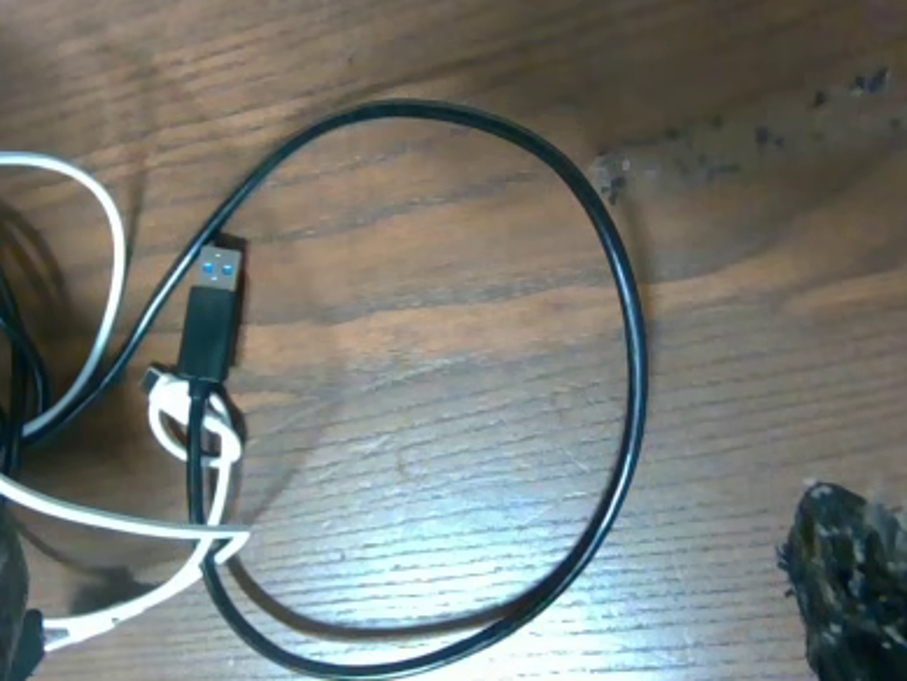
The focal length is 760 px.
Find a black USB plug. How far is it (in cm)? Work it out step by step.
Position in the image: (211, 330)
Edge pixels: (202, 379), (224, 248)
Span in the image = √((224 − 202)² + (379 − 248)²) = 133 px
Physical span ≈ 4.0 cm
Depth = focal length × physical span ÷ span in the image = 760 × 4.0 ÷ 133 = 22.9 cm
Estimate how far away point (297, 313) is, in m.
0.226
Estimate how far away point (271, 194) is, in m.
0.227
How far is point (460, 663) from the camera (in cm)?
21.4
